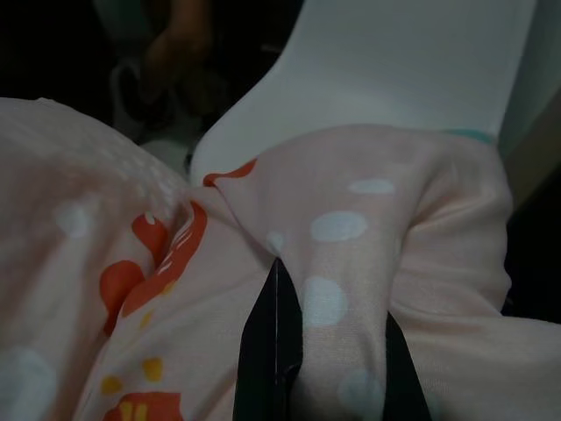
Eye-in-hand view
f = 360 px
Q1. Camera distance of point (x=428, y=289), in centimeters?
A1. Approximately 11.0 centimeters.

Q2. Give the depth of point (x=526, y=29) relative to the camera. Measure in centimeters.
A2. Estimated at 54.4 centimeters.

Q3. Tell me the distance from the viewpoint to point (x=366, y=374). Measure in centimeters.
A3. Close to 6.5 centimeters.

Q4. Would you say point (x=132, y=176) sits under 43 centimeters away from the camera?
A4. Yep.

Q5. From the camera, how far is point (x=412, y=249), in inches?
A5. That's 4.5 inches.

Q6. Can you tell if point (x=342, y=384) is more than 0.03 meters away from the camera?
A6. Yep.

